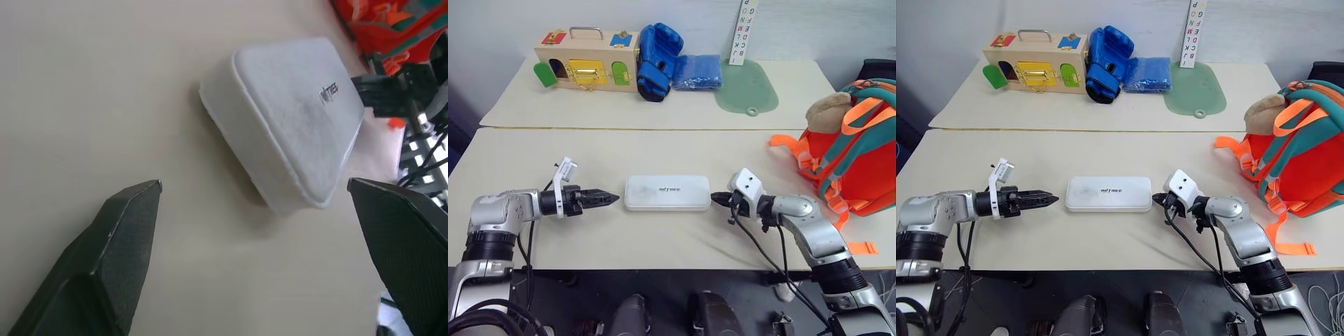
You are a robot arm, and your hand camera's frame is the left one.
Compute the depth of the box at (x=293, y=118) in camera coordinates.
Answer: 0.127 meters
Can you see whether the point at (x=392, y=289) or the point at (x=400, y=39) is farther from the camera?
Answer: the point at (x=400, y=39)
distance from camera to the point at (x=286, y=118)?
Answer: 0.124 meters
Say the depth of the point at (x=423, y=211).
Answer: 0.066 meters
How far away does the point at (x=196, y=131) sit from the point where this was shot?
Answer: 0.135 meters
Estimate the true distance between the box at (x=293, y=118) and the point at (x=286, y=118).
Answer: 0.006 meters
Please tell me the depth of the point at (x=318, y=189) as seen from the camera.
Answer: 0.126 meters
